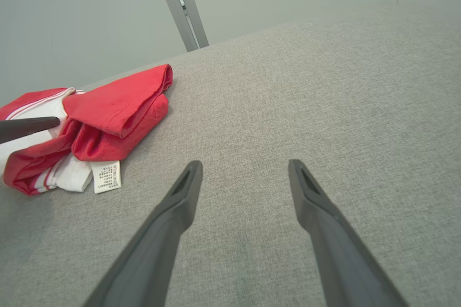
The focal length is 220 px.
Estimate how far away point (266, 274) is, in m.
0.135
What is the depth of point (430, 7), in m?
0.319
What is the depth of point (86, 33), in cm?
62.8
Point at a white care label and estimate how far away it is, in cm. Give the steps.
Pixel: (106, 170)
Edge pixels: (104, 161), (109, 190)
Span in the image = sqrt((109 - 104)^2 + (190 - 161)^2) = 29 px
Physical span ≈ 2.8 cm
Distance from the camera = focal length * physical span / span in the image = 220 * 2.8 / 29 = 21.2 cm
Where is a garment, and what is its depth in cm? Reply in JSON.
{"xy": [110, 115], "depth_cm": 19.9}
